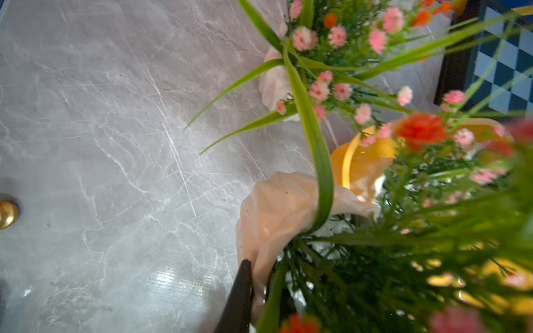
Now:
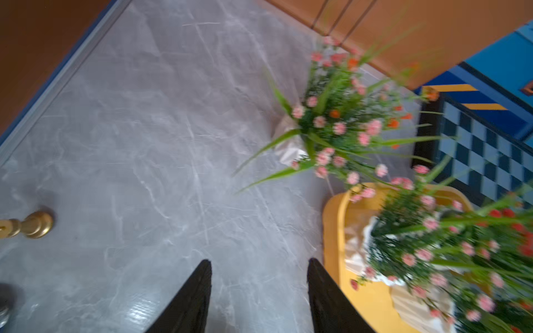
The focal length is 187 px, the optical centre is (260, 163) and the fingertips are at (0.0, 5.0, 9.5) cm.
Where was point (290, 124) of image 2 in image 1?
[273, 55]
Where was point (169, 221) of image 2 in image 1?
[148, 196]
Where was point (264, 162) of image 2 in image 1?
[251, 117]
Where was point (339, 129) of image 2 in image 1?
[336, 38]
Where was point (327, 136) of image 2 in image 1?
[323, 56]
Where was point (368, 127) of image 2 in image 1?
[382, 20]
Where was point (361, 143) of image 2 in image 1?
[373, 50]
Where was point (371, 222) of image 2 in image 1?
[384, 172]
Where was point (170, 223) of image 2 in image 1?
[149, 198]
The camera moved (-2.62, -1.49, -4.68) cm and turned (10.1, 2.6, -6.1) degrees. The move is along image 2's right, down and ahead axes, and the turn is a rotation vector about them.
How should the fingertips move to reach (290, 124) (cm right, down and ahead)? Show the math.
Match in image 1: (273, 55)
Lens distortion: small, but non-square pixels can throw off triangulation
Depth: about 25.2 cm
Right of the camera: about 3.9 cm
Down from the camera: about -4.9 cm
Offset = (right, down, depth) - fingertips = (3.9, -4.9, 25.2) - (0.0, 5.0, 9.5) = (3.9, -9.9, 15.7) cm
Is that point where the fingertips would close? no
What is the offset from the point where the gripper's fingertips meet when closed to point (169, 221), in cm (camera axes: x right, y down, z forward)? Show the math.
Match in image 1: (148, 196)
Lens distortion: small
Without the rotation = (148, 196) rotated by (-10.1, -2.6, 6.1) degrees = (126, 219)
Shift in x = 126 - 169 = -43 px
Pixels from centre = 126 - 260 = -134 px
Depth = (focal length * move right - pixels from centre * move ahead) / shift = (187 * (-2.62) - (-134) * (-4.68)) / (-43) = (-489.94 - 627.12) / (-43) = -1117.06 / (-43) = 26.0 cm
Right of the camera: about -12.8 cm
Down from the camera: about 7.6 cm
Offset = (right, down, depth) - fingertips = (-12.8, 7.6, 26.0) - (0.0, 5.0, 9.5) = (-12.8, 2.6, 16.5) cm
Is that point where the fingertips would close? no
